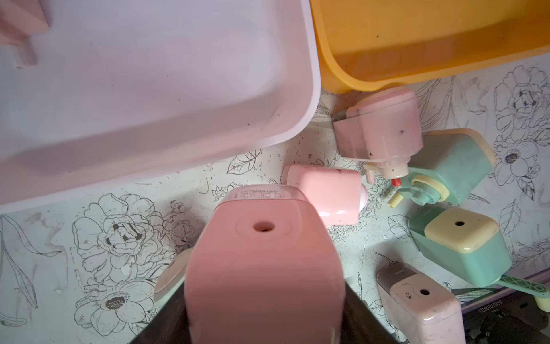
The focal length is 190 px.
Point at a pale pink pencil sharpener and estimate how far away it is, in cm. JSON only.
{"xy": [422, 310], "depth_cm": 21.5}
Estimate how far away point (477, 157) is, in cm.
19.6
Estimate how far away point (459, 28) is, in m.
0.26
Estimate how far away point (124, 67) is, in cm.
21.5
